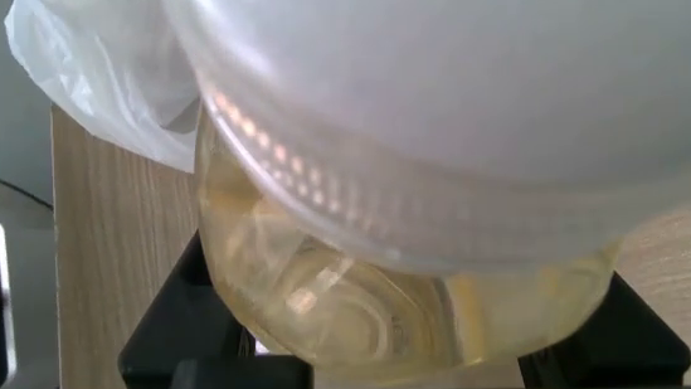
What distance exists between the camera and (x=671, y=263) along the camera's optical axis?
377mm

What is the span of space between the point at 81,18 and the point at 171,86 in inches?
2.62

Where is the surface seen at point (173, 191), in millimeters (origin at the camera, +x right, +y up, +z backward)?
(-126, 2, -298)

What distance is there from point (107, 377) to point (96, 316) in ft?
0.118

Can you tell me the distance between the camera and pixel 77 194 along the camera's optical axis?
271 millimetres

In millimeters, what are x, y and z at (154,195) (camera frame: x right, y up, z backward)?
(-137, -1, -292)

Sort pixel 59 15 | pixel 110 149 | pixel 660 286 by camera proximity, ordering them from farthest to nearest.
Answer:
pixel 660 286
pixel 110 149
pixel 59 15

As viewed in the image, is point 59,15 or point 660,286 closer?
point 59,15

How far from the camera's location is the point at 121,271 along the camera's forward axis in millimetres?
266

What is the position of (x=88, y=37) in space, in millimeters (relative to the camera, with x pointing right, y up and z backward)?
(-158, 97, -245)

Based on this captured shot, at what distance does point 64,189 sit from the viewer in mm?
269

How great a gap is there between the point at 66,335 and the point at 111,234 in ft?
0.212

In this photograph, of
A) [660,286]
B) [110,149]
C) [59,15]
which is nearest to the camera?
[59,15]

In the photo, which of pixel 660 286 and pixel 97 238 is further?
pixel 660 286

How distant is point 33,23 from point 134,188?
120 millimetres

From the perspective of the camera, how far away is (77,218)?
0.266 metres

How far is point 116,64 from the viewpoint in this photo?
0.814 ft

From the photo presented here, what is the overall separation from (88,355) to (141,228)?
0.270ft

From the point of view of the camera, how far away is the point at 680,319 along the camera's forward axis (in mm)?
375

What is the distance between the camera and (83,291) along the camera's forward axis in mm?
252

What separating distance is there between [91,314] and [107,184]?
0.284ft

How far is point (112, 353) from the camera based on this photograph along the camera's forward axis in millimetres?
248
